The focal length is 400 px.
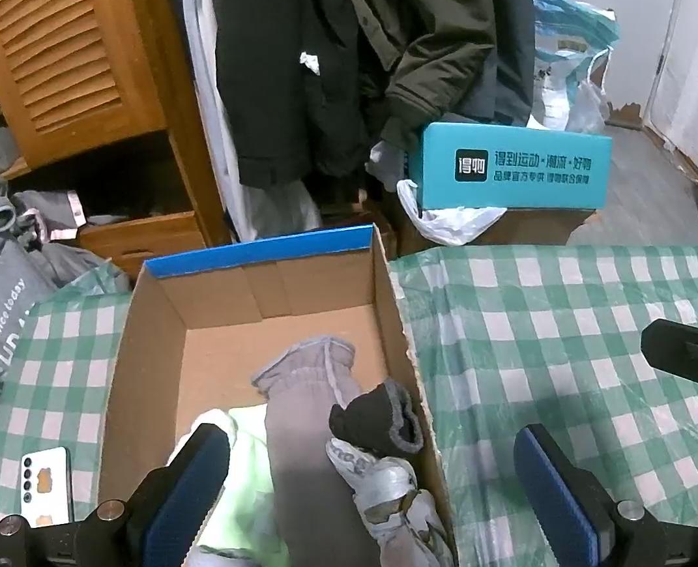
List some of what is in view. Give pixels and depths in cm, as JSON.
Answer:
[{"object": "long grey sock", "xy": [311, 465], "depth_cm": 27.1}, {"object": "white phone", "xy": [47, 481], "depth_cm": 30.1}, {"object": "teal box", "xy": [516, 165], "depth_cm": 56.7}, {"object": "pale green sock", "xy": [249, 491], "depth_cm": 29.4}, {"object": "grey-white patterned sock", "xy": [405, 504], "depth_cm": 20.1}, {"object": "black sock", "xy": [373, 419], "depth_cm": 24.5}]

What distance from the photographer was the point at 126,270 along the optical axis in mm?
903

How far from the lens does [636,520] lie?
57 millimetres

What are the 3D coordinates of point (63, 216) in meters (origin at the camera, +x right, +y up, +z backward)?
(-0.695, 0.179, -0.785)

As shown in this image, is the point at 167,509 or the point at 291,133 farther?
the point at 291,133

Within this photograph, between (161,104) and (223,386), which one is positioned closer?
(223,386)

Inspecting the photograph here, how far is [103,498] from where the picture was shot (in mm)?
206

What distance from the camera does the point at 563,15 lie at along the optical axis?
1.527ft

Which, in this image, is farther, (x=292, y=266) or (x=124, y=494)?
(x=292, y=266)

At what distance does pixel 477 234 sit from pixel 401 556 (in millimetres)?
521

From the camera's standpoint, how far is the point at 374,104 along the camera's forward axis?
0.644m

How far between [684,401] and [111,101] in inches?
38.83

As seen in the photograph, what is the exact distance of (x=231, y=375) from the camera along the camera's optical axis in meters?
0.387

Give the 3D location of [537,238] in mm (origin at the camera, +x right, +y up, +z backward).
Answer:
(347, 89, -682)

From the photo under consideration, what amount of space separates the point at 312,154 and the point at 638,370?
1.865 feet

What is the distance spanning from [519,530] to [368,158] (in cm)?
59.1

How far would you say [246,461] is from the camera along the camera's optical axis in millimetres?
309

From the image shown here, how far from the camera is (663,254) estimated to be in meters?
0.440
